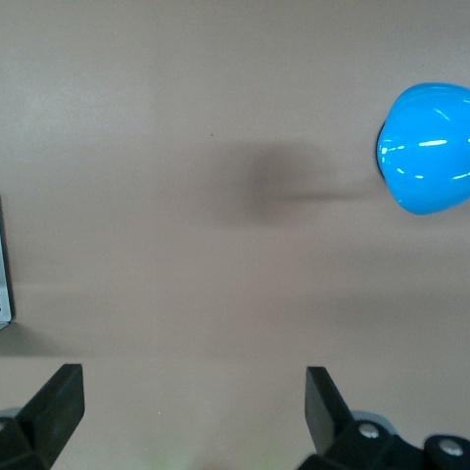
fingers to the blue lamp located at x=447, y=141 how far
A rough figure will do.
The gap is 0.27m.
